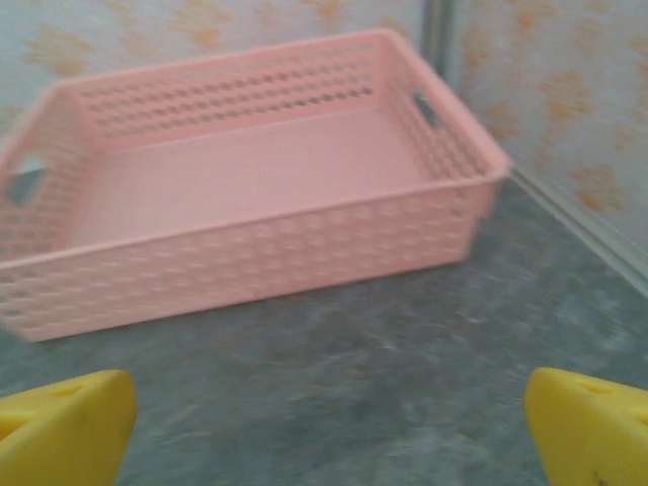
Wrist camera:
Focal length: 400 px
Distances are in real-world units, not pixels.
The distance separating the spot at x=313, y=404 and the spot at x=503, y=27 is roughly 41cm.
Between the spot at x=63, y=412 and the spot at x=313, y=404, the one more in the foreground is the spot at x=63, y=412.
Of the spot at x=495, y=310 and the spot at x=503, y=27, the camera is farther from the spot at x=503, y=27.
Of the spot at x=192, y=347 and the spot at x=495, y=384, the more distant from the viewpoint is the spot at x=192, y=347.
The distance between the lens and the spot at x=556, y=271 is 27cm.
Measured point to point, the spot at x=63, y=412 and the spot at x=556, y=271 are 29cm apart.
